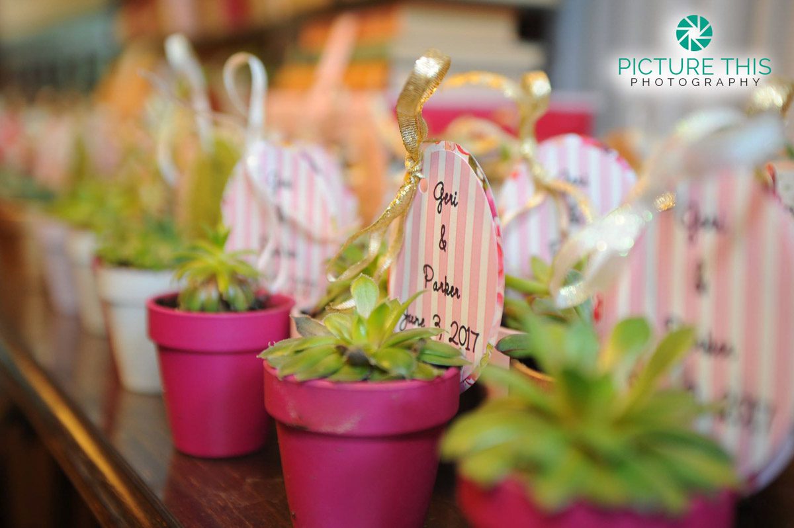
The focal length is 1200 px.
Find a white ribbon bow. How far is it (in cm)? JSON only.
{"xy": [656, 186], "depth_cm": 30.2}
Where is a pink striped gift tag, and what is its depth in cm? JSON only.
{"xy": [453, 255], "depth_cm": 35.0}
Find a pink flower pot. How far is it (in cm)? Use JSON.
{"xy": [216, 374], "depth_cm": 39.1}
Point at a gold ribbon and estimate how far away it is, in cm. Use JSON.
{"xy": [413, 161], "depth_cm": 35.8}
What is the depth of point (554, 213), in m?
0.424
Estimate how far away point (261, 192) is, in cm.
45.8
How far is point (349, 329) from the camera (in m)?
0.329
